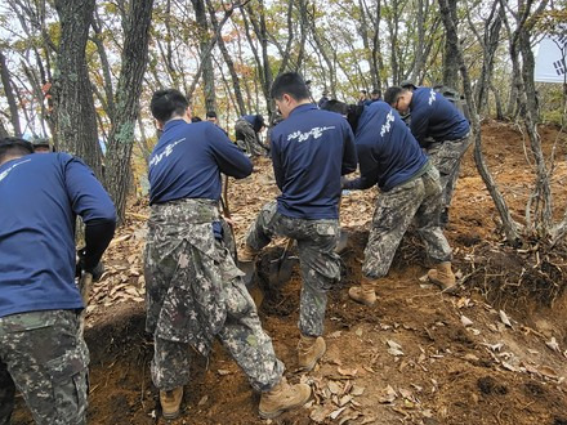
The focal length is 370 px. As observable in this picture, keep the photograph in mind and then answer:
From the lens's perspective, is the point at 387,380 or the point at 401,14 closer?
the point at 387,380

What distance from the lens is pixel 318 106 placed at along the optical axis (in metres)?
3.79

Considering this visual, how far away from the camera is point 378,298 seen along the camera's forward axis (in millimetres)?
4340

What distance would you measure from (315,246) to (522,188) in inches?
239

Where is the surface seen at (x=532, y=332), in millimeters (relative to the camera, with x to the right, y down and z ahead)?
(2572, 1242, 3868)

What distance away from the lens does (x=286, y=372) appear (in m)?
3.42

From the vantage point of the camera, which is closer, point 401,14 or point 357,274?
point 357,274

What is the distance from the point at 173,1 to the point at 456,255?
492 inches

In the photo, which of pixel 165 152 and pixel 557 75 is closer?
pixel 165 152

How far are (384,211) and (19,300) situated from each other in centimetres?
330

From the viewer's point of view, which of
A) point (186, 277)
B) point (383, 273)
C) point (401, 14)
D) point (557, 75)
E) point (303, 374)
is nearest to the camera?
point (186, 277)

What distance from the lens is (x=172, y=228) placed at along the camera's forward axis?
9.57 ft

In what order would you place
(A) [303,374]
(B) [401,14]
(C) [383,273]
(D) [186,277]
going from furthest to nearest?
(B) [401,14] > (C) [383,273] > (A) [303,374] > (D) [186,277]

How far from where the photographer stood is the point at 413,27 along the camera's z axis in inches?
664

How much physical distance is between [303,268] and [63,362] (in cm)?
197

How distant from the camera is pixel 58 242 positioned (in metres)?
2.25

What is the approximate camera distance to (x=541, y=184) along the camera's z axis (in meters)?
4.33

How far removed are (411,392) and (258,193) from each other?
5.84 metres

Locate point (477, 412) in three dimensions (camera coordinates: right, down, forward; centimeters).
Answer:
(144, 149, 279)

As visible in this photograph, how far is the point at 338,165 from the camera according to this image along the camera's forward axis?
10.8ft

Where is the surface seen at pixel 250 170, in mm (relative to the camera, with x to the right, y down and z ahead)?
(-301, -382, 3335)

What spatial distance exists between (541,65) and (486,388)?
1029cm

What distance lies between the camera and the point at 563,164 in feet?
28.1
